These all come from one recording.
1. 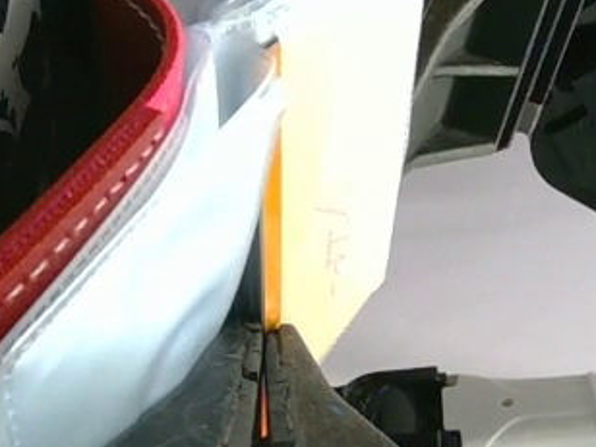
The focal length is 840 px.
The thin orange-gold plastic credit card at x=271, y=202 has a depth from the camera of 12.6 cm.
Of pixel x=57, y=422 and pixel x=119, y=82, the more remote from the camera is pixel x=119, y=82.
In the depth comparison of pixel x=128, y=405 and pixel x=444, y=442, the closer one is pixel x=128, y=405.
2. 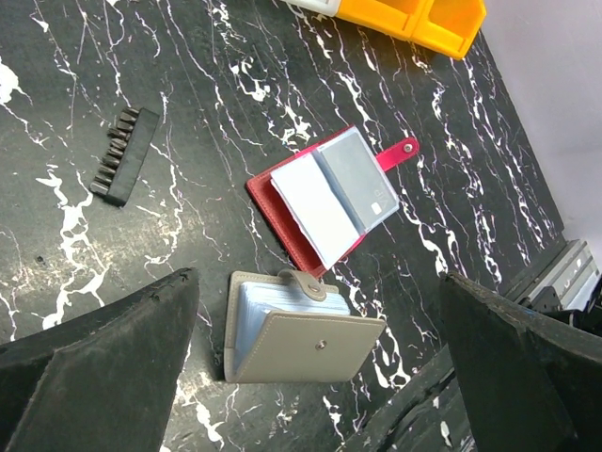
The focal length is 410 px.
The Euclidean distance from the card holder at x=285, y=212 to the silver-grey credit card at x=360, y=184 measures 8.7 cm.
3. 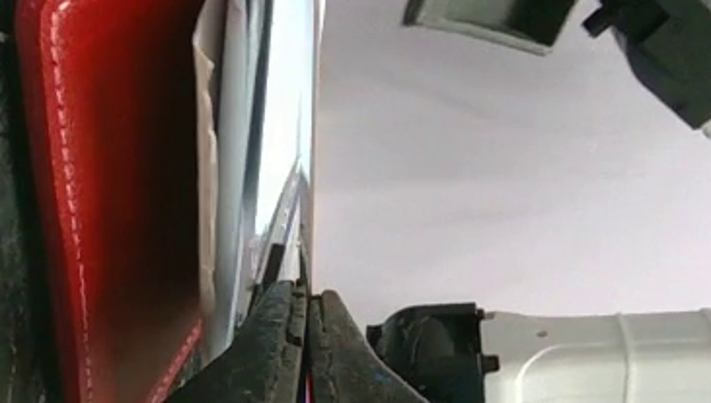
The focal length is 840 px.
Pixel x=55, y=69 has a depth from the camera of 9.8 cm.
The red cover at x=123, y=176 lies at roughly 12.4 cm from the camera.
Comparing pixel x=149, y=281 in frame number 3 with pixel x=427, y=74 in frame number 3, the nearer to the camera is pixel x=149, y=281 in frame number 3.
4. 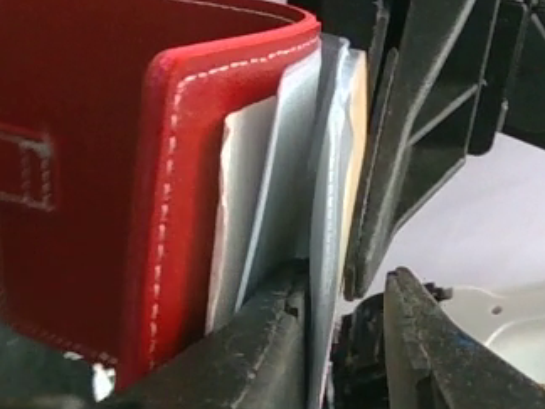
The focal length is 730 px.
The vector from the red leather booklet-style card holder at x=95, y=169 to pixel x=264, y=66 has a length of 6.8 cm.
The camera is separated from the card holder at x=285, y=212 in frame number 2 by 36.1 cm.
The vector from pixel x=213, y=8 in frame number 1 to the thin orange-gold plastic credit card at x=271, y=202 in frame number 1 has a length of 2.9 cm.
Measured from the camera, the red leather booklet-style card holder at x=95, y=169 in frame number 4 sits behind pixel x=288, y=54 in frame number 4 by 4.9 cm.
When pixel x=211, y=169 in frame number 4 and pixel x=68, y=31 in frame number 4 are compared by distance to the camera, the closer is pixel x=211, y=169 in frame number 4.
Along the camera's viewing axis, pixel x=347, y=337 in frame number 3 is 11.6 cm out.
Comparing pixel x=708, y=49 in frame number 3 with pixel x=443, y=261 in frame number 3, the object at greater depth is pixel x=443, y=261 in frame number 3.
